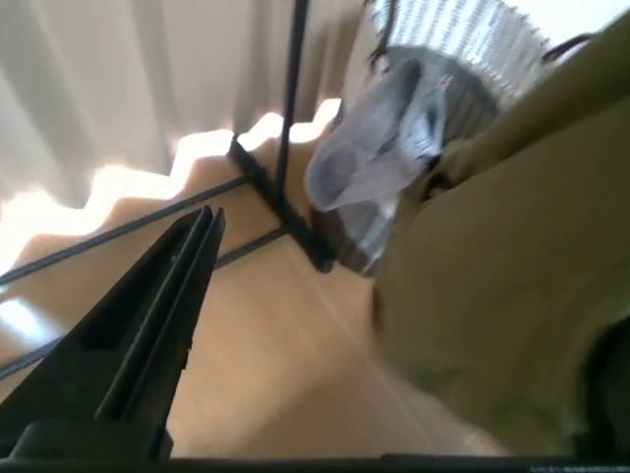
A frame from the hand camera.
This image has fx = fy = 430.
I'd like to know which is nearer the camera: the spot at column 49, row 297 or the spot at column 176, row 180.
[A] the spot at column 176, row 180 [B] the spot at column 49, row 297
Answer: B
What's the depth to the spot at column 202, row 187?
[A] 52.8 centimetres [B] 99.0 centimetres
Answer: B
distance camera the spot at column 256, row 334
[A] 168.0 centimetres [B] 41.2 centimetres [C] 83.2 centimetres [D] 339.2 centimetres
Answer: C
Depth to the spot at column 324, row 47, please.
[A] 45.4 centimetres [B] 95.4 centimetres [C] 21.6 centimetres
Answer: B
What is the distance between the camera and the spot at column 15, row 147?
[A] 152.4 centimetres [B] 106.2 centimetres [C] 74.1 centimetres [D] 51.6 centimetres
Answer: C
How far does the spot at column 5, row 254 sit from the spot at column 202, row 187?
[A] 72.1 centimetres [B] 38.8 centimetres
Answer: B
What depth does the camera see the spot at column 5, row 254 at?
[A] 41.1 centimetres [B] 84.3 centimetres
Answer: B
